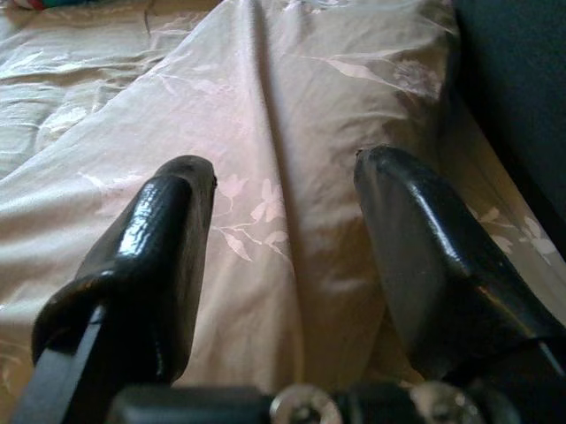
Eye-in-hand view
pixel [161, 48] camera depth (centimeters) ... 65.0
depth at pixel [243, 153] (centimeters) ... 28.7
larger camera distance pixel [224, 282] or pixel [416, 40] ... pixel [416, 40]
